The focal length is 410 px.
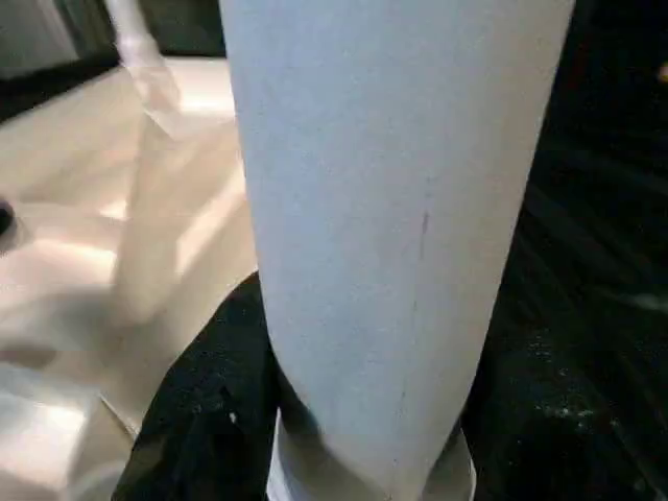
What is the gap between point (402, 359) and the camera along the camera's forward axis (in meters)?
0.061

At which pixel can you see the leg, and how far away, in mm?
(392,208), 50 mm

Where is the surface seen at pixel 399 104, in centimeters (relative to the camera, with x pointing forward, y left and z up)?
(4.4, -0.7, 1.6)

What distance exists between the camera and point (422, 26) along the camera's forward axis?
0.132ft

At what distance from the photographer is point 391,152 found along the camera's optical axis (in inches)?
1.83

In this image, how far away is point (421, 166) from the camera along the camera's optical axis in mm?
47

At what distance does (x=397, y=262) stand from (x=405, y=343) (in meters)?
0.014

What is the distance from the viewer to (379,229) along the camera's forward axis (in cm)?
5.1

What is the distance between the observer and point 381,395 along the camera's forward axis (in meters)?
0.064

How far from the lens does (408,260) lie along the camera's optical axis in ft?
0.174

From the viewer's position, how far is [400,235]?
5.1 centimetres

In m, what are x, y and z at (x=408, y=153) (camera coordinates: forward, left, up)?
(0.047, -0.008, 0.011)
